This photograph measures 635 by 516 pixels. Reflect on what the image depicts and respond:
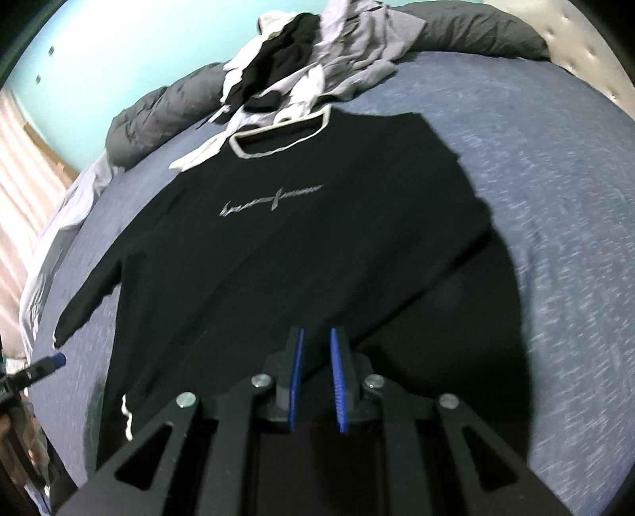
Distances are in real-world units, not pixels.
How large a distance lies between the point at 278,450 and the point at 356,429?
99 millimetres

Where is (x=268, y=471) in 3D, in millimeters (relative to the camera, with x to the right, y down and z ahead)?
(-32, 133, 119)

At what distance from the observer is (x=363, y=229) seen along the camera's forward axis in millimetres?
191

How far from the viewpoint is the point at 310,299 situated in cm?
17.6

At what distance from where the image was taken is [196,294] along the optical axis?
0.722 ft

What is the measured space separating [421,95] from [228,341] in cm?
45.9

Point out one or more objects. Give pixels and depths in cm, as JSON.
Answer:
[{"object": "sweater", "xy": [277, 258], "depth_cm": 20.7}]

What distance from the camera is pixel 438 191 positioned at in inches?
6.91

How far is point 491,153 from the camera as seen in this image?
201mm

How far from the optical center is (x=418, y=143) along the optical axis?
21.3cm

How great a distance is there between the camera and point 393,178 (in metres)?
0.204

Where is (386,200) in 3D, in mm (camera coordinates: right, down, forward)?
(59, -61, 195)

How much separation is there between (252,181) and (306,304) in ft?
0.642

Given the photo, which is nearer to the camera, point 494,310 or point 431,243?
point 494,310

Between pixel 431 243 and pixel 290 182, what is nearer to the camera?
pixel 431 243

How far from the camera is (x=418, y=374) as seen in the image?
0.128 metres

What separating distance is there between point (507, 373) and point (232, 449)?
151 mm

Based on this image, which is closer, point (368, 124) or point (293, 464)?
point (293, 464)
